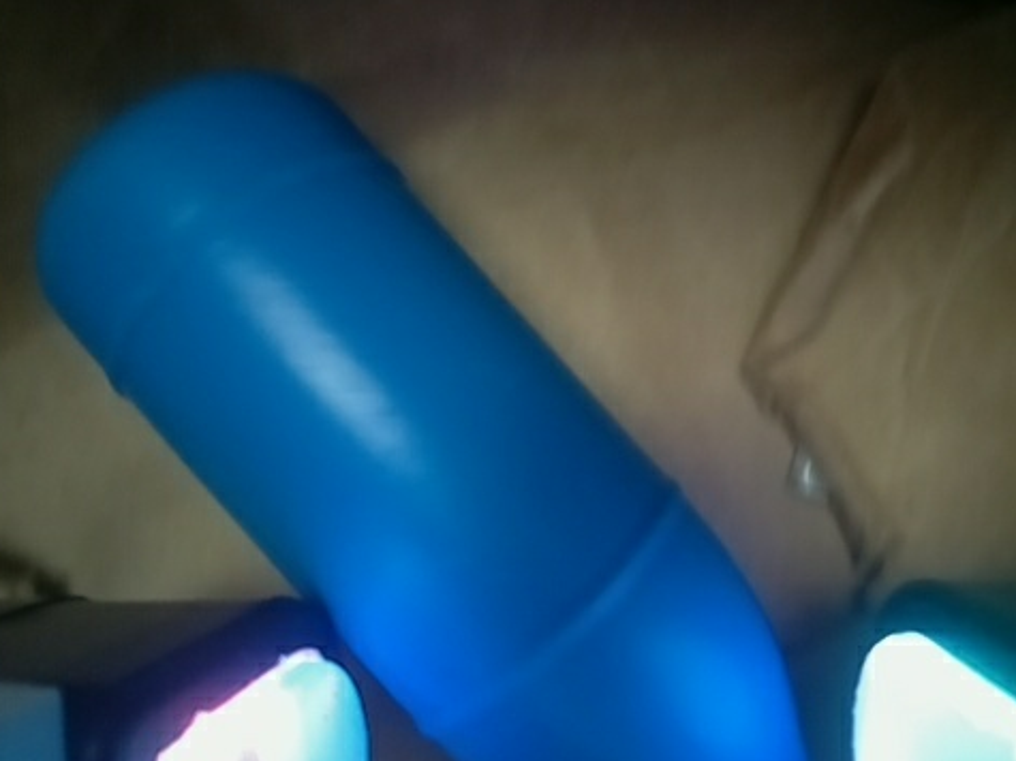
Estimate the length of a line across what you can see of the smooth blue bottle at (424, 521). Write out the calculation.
Real size ~ 3.4 cm
Edges: (328, 608), (578, 385)
Apparent size = sqrt((578 - 328)**2 + (608 - 385)**2) = 335 px
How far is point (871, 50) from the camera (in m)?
0.085
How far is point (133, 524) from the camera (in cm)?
8.4
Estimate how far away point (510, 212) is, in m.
0.088
